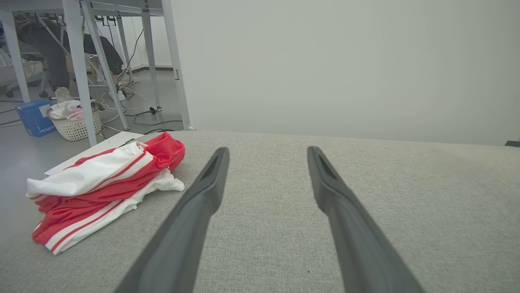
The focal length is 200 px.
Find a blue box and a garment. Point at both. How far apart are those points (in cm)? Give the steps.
Blue box: pixel (42, 123), depth ~ 115.4 cm
Garment: pixel (96, 190), depth ~ 23.8 cm
Gap across the image ~ 115.1 cm
Depth gap = 115.4 - 23.8 = 91.6 cm
Straight-line distance = sqrt(gap across the image**2 + depth gap**2) = sqrt(115.1**2 + 91.6**2) = 147.1 cm
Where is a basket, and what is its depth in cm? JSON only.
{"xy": [71, 128], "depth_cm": 107.9}
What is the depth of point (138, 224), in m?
0.244
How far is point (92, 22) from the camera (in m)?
0.998
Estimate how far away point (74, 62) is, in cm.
80.6
